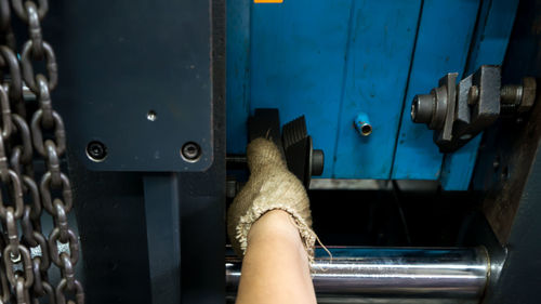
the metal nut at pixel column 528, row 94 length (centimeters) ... 4.4
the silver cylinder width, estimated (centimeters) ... 7.2
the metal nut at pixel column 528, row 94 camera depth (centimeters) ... 65.6
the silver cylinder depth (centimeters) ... 70.1
